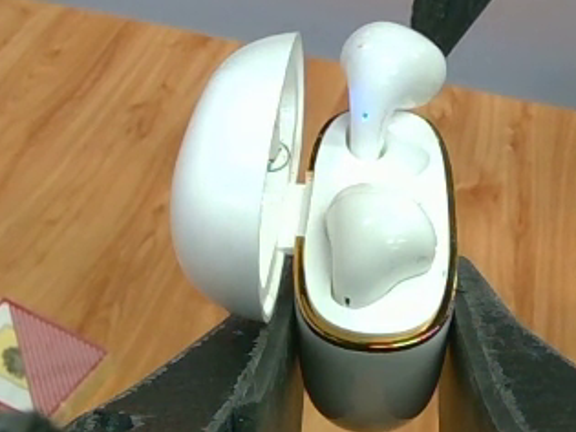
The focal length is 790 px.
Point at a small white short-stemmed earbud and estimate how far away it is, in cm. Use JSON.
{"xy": [394, 59], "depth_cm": 12.9}
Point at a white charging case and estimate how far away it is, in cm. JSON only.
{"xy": [247, 209], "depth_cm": 9.9}
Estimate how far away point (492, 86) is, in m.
0.894
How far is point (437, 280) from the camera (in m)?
0.108
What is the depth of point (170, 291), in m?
0.589
